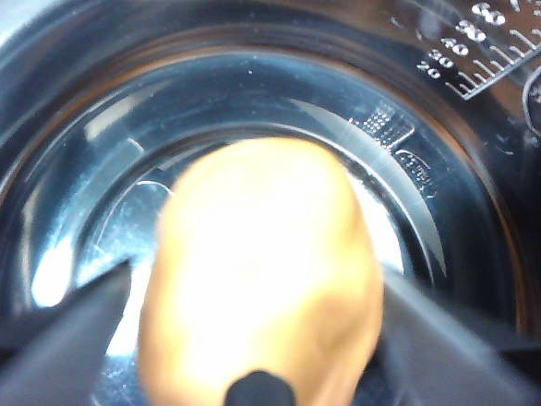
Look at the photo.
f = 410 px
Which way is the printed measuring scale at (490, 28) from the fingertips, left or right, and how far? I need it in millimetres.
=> right 58
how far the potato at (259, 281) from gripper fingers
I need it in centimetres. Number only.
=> 4.1
